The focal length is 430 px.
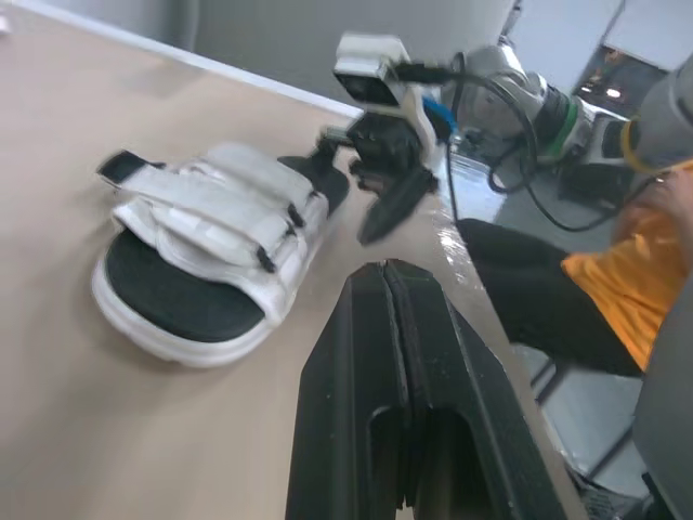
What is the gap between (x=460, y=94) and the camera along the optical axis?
333 mm

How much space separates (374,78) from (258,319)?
0.510 ft

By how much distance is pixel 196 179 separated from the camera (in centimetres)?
25.2

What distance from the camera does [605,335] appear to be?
948 millimetres

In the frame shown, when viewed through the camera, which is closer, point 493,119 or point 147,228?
point 147,228

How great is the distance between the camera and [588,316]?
0.957 metres

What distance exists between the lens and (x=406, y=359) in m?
0.063

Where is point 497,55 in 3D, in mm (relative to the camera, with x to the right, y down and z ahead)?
(118, -160, 337)

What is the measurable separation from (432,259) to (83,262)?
0.892 ft

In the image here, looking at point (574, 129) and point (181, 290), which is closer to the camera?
point (181, 290)

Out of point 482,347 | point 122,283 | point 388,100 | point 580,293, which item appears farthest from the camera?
point 580,293

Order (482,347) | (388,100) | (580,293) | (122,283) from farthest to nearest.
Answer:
(580,293), (388,100), (122,283), (482,347)

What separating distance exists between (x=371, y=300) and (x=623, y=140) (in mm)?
379

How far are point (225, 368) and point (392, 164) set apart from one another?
6.66 inches

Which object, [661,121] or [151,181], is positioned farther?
[661,121]

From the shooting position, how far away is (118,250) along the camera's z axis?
208 mm

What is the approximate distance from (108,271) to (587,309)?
1005 mm

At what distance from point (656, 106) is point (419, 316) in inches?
14.62

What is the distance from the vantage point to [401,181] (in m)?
0.279

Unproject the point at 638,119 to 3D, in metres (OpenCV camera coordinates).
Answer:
(0.240, -0.114, 0.351)

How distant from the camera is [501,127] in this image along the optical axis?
0.354m

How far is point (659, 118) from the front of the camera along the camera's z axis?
328mm

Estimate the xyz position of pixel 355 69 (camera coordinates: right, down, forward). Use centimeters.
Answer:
(0.4, -11.3, 25.8)
